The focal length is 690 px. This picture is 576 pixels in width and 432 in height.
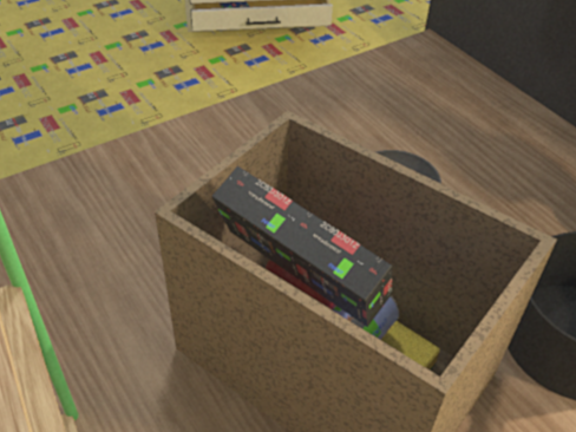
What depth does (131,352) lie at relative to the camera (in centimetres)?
77.9

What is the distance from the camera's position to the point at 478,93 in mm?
1159

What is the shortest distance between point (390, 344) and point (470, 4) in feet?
2.263

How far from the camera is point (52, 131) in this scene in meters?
2.115

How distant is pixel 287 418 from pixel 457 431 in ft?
0.592

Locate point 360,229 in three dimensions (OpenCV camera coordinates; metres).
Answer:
(0.080, 0.015, 0.764)

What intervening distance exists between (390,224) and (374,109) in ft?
1.422

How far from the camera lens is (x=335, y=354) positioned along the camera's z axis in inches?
22.46

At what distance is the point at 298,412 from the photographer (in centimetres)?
67.7

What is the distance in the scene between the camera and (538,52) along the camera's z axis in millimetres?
1109

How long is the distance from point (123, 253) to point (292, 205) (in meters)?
0.365

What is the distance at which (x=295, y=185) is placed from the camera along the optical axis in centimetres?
79.2

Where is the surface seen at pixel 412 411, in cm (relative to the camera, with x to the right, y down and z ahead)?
(9.9, 15.5, 54.6)

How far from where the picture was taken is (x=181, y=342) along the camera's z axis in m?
0.765
